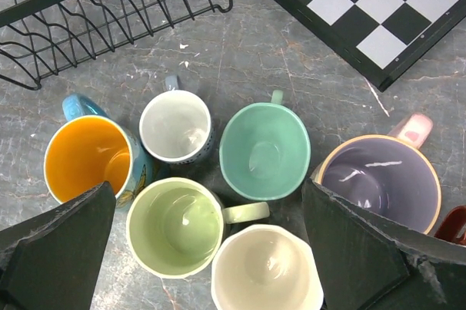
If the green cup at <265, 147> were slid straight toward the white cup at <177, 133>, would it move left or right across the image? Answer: Left
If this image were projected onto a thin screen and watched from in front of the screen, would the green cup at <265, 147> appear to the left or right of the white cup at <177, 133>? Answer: Right
